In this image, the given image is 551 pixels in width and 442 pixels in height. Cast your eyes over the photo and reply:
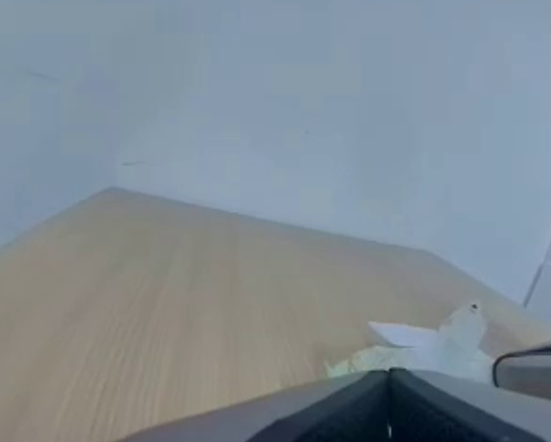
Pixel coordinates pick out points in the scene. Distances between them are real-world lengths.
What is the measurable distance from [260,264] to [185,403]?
0.29 metres

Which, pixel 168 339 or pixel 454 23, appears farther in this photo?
pixel 454 23

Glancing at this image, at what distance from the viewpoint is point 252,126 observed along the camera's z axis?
0.73 m

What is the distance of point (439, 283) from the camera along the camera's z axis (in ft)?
1.84

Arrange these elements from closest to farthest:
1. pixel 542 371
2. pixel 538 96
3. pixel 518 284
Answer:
pixel 542 371 → pixel 538 96 → pixel 518 284

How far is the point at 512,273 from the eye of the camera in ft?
3.26

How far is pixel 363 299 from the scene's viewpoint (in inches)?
16.25

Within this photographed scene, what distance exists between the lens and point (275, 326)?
0.31 m

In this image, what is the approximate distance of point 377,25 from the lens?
0.68m

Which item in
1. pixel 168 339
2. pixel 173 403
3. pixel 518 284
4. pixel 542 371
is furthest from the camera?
pixel 518 284

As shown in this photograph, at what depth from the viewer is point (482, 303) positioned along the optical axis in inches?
18.69

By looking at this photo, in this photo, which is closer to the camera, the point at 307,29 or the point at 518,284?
the point at 307,29

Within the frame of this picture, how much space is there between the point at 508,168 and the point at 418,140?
474 millimetres

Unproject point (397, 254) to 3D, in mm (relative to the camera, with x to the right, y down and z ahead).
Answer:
(333, 95, 733)

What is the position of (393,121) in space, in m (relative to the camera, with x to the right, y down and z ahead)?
(0.328, -0.302, 0.761)

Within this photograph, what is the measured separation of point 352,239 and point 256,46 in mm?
563

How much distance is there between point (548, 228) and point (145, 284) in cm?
160.9

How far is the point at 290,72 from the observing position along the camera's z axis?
70.2 centimetres

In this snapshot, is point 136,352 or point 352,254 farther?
point 352,254

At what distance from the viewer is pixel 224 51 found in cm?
67.3

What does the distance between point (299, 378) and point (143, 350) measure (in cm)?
13.3

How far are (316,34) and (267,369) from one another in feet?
2.50

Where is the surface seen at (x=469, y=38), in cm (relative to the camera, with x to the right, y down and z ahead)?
(58.3, -64.1, 70.6)
